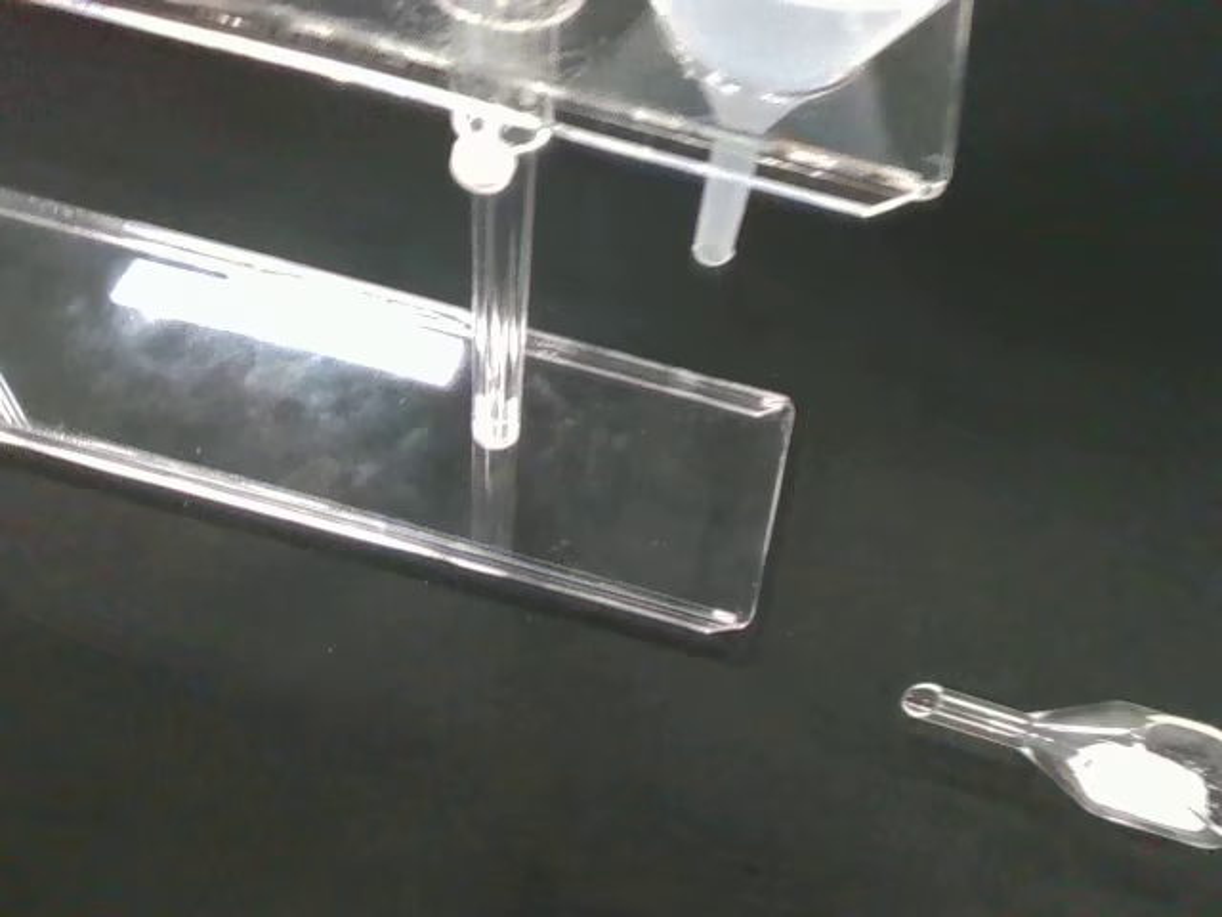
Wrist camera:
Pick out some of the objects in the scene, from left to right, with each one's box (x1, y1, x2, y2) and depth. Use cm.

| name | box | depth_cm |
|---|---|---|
| clear acrylic rack | [0, 0, 970, 632] | 40.2 |
| white plastic funnel | [651, 0, 945, 266] | 22.6 |
| glass funnel | [901, 684, 1222, 850] | 36.0 |

